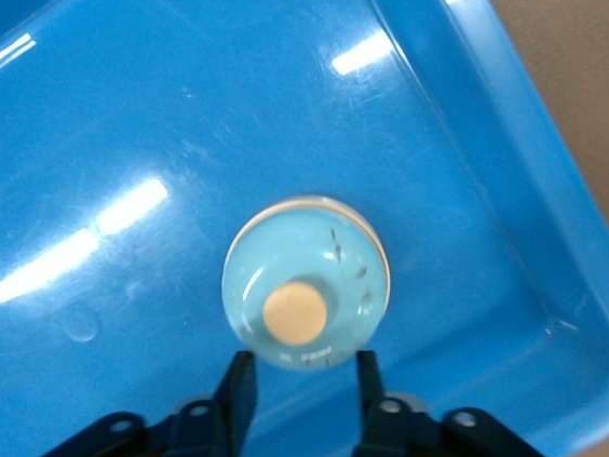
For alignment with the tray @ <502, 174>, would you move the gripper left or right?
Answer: That's right.
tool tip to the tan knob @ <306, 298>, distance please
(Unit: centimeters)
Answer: Something like 4.5 cm.
